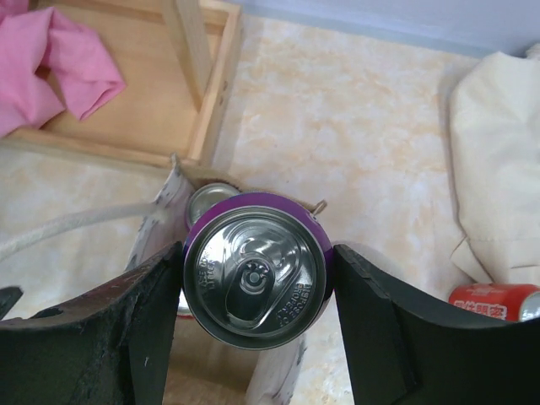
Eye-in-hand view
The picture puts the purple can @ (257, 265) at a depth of 4.9 inches.
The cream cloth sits 16.4 inches from the camera.
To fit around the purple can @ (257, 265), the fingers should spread 2.2 inches.
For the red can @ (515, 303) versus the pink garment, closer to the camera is the red can.
